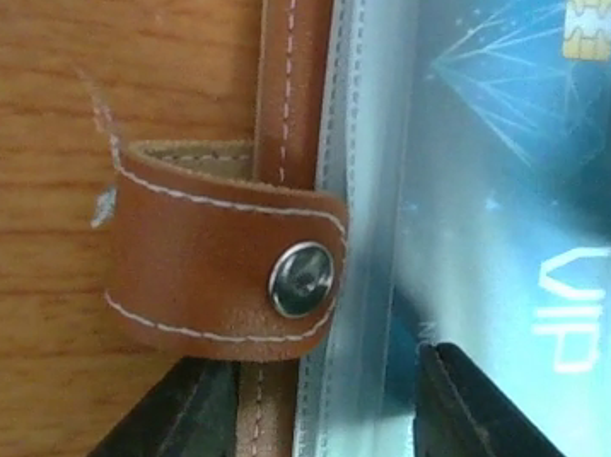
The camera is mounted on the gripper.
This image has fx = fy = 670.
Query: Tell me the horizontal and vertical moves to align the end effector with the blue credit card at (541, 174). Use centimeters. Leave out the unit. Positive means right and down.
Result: 3.2, -2.7
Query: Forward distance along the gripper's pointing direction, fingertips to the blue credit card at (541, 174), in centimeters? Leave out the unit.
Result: 1.5
